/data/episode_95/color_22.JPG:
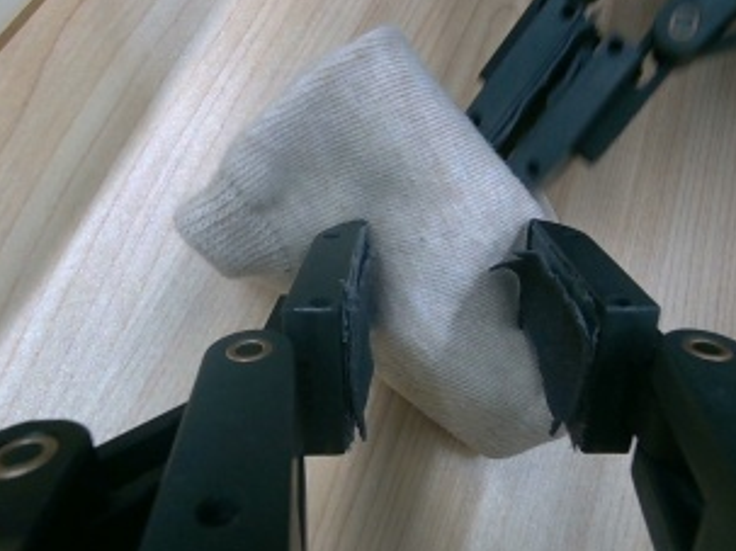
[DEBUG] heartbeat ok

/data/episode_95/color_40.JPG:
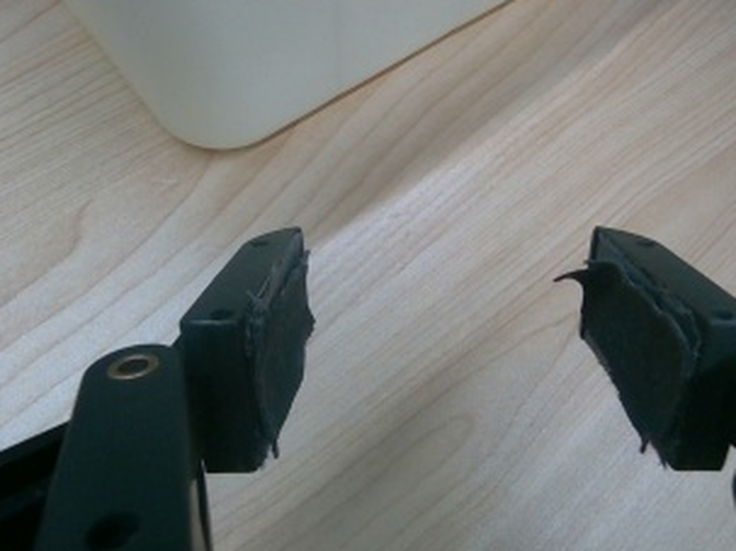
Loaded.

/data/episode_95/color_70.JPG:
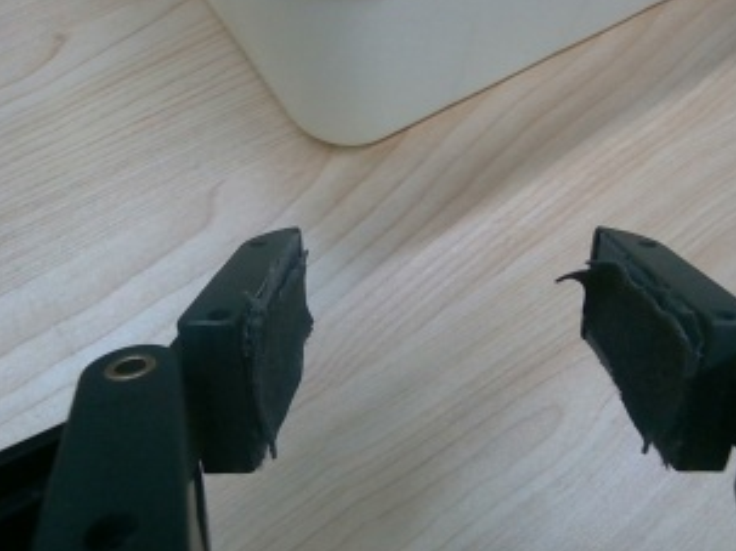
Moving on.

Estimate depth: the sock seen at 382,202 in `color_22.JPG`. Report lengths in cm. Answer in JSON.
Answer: {"result_cm": 9.4}
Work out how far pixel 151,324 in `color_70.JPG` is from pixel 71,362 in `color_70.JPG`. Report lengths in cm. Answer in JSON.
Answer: {"result_cm": 2.5}
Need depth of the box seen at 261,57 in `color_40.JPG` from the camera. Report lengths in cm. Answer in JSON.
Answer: {"result_cm": 15.4}
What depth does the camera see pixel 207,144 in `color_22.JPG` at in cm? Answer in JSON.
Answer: {"result_cm": 14.1}
